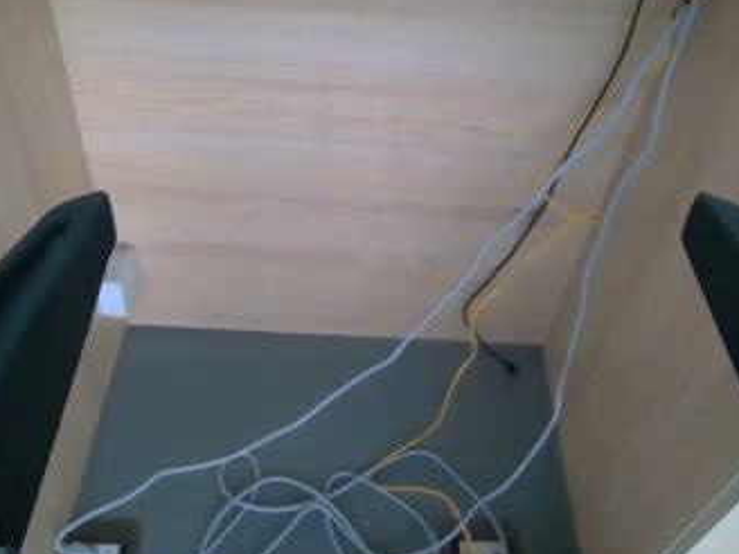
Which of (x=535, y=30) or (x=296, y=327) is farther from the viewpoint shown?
(x=296, y=327)

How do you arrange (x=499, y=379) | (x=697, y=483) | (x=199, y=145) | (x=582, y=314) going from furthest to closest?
(x=499, y=379) → (x=582, y=314) → (x=199, y=145) → (x=697, y=483)

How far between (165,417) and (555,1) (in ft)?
2.858

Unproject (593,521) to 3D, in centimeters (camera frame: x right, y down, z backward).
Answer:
(32.7, 35.5, -114.4)

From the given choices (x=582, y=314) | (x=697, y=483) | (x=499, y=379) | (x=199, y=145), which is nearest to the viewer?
(x=697, y=483)

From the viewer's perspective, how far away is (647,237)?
997 millimetres

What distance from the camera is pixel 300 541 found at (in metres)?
1.166

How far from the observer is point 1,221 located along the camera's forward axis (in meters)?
0.818

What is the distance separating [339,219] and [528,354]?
0.447 metres

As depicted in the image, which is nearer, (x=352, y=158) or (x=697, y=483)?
(x=697, y=483)

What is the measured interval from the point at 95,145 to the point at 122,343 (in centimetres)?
41.3

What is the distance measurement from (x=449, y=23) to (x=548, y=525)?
76.9 cm

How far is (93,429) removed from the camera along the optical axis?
1225mm

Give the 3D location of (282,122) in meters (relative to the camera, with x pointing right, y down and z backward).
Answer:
(-0.118, -0.213, -1.046)

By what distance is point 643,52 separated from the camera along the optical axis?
0.952 meters

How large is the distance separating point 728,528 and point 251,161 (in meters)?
0.747

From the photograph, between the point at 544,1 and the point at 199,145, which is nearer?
the point at 544,1

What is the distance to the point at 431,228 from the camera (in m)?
1.198

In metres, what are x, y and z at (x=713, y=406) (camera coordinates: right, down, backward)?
(0.368, 0.138, -0.837)

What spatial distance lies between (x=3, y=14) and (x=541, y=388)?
3.288ft

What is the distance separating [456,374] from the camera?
4.432 ft

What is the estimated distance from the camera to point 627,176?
1.062 meters

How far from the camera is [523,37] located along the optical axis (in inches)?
37.39
